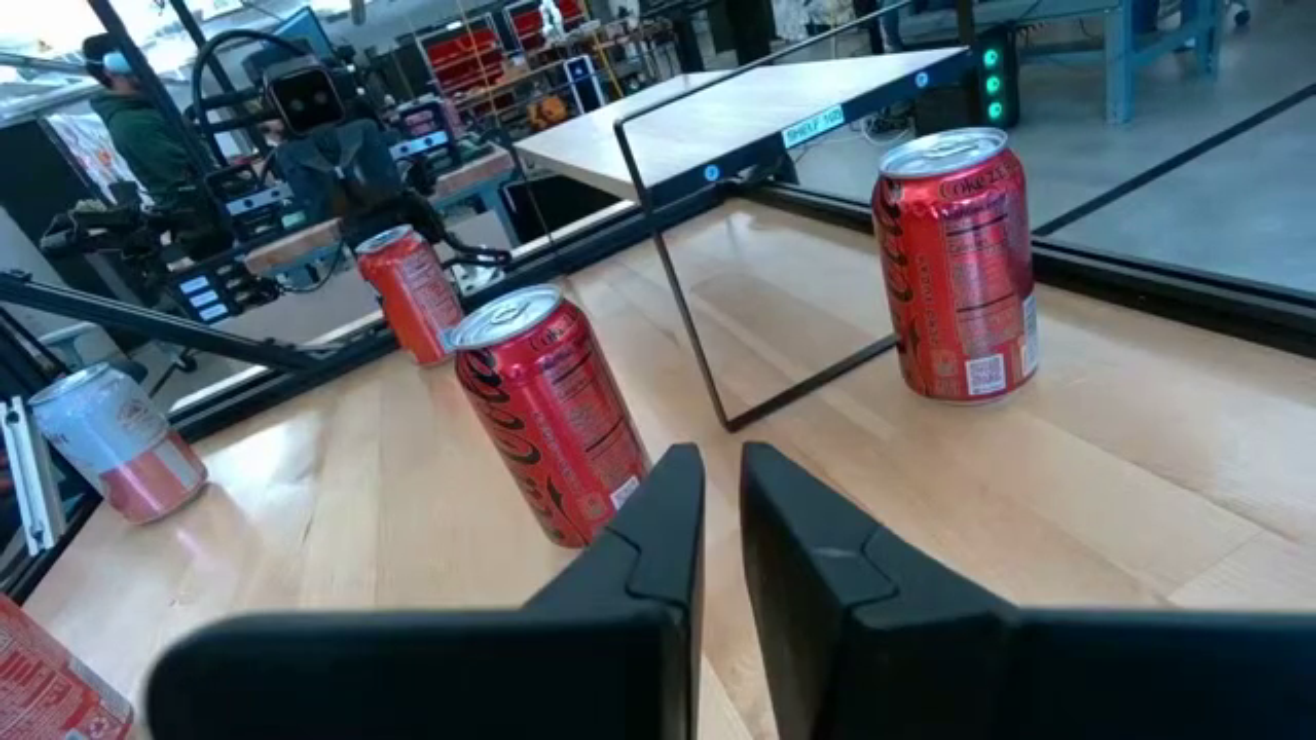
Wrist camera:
Q1. Give me the longest visible dimension of the canned beverage located at (948, 196). [cm]
A1. 12.9 centimeters.

Q2. What's the range from the camera to the canned beverage located at (948, 196)? [cm]
A2. 27.9 centimeters.

